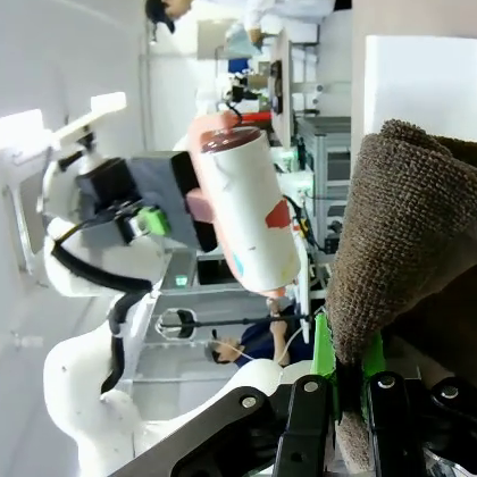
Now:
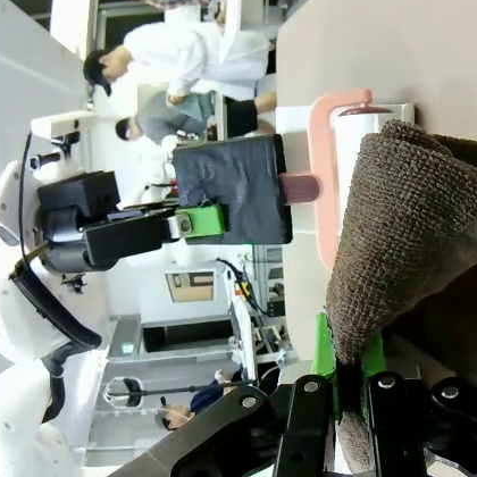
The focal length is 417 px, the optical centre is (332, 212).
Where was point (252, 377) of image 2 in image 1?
[305, 312]
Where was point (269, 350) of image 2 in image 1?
[323, 286]
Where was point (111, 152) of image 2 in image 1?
[170, 87]
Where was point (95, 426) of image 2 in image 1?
[143, 358]
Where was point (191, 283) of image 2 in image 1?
hidden
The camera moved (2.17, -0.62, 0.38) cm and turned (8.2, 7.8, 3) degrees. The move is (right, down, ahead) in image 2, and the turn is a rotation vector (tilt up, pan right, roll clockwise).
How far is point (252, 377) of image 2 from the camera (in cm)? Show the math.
Match in image 1: (305, 312)
Lens distortion: too large to triangulate
Estimated depth ≈ 214.6 cm
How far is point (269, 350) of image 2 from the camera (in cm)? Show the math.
Match in image 1: (323, 286)
Lens distortion: too large to triangulate
Estimated depth ≈ 223.6 cm
